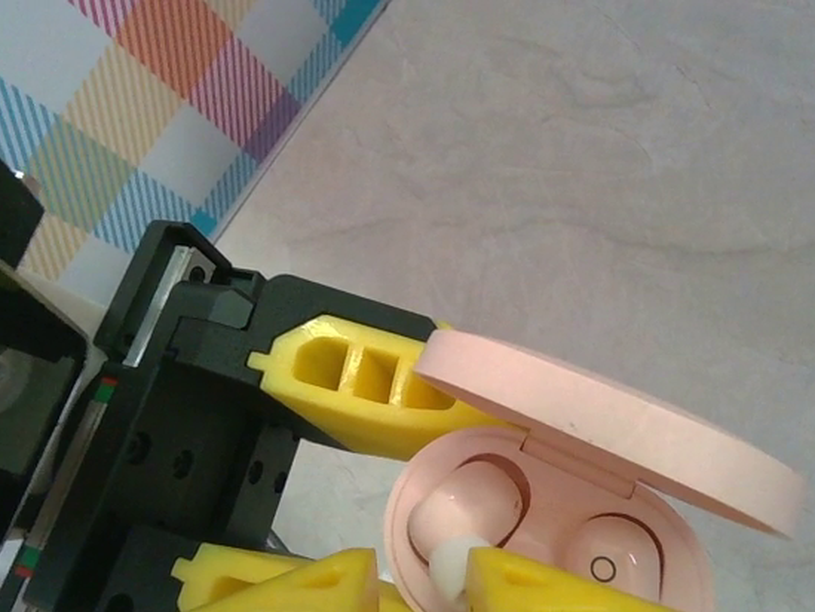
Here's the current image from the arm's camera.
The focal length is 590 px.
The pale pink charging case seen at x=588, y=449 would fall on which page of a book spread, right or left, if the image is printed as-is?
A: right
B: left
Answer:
A
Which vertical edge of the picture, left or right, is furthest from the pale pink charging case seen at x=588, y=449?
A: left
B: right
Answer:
A
